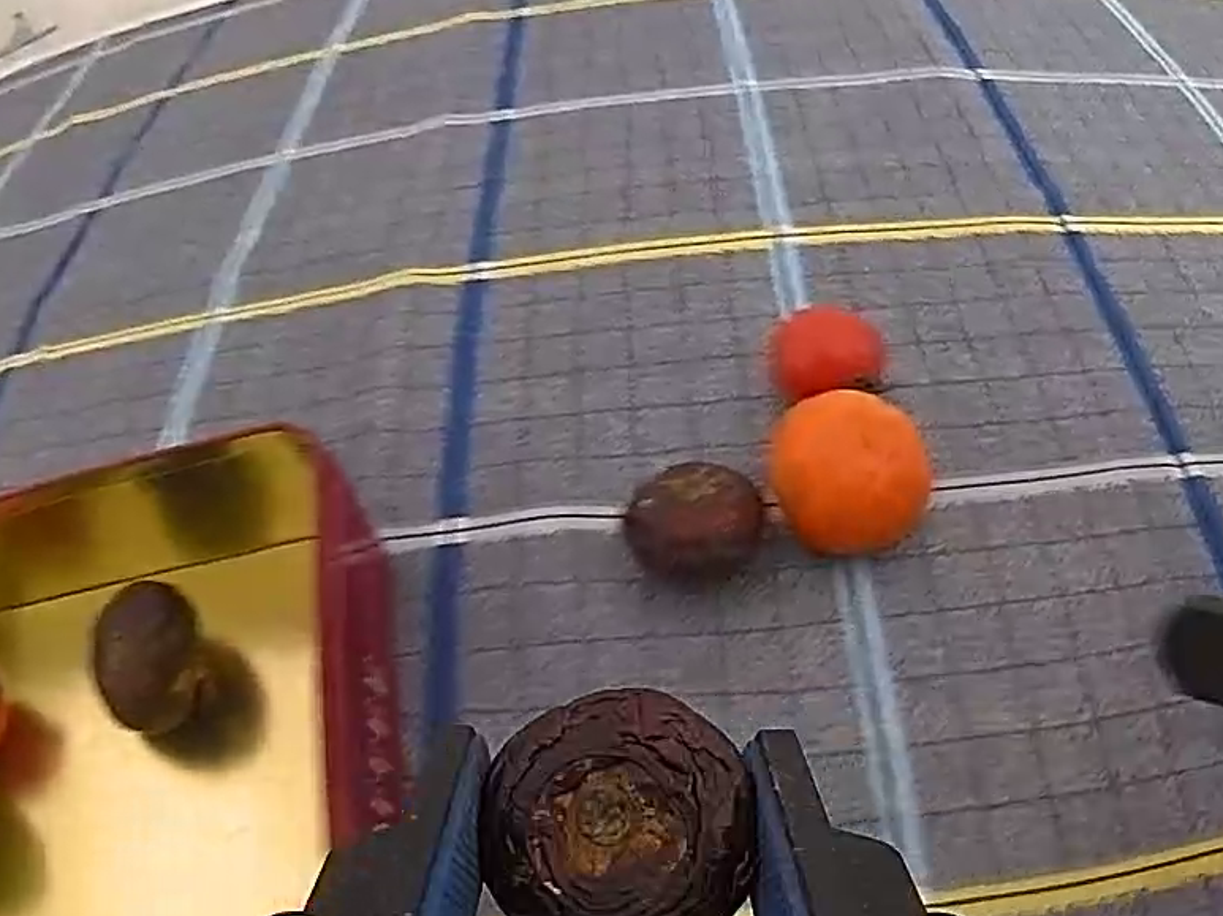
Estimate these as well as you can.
Q: Looking from the camera, should the label 'the orange at [845, 462] is on the left of the dark wrinkled fruit at [617, 812]' be rejected?
A: yes
Q: Scanning the photo from top to bottom, which of the dark wrinkled fruit at [617, 812] or the orange at [845, 462] would you reach last?
A: the dark wrinkled fruit
Q: Wiping the photo from its left edge toward its right edge, which gets reached sooner, the dark wrinkled fruit at [617, 812] or the orange at [845, 462]?
A: the dark wrinkled fruit
